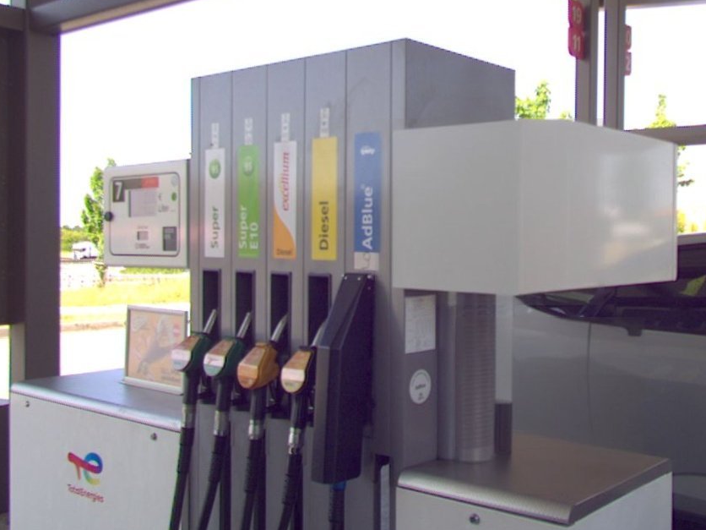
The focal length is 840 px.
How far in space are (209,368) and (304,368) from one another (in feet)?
3.93

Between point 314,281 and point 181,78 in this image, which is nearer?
point 314,281

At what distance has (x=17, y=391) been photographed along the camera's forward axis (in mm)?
9198

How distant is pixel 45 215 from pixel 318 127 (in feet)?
9.10

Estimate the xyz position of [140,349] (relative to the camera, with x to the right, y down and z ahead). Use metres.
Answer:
(-3.09, 1.21, 12.84)

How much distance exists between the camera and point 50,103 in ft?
15.3

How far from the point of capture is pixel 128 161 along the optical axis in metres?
3.02

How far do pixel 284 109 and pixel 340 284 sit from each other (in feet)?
1.70

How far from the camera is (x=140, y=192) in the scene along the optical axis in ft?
9.87

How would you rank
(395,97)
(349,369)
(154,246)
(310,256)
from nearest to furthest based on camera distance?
(395,97) < (310,256) < (154,246) < (349,369)

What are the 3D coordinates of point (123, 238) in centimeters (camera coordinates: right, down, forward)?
(-79, -9, 303)

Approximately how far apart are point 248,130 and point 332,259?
48cm

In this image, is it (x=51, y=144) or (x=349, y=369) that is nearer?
(x=51, y=144)

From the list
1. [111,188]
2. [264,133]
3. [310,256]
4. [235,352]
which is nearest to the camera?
[310,256]

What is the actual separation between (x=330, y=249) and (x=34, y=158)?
2.94 m

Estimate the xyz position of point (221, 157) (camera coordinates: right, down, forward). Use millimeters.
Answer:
(-404, -326, 2686)

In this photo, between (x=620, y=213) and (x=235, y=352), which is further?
(x=235, y=352)

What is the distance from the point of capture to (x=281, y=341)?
13554 mm

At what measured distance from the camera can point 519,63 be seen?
206 centimetres

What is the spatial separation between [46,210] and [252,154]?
251 centimetres

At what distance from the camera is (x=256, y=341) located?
13.6 metres

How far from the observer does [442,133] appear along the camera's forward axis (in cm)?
212

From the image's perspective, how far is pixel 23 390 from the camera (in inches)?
362
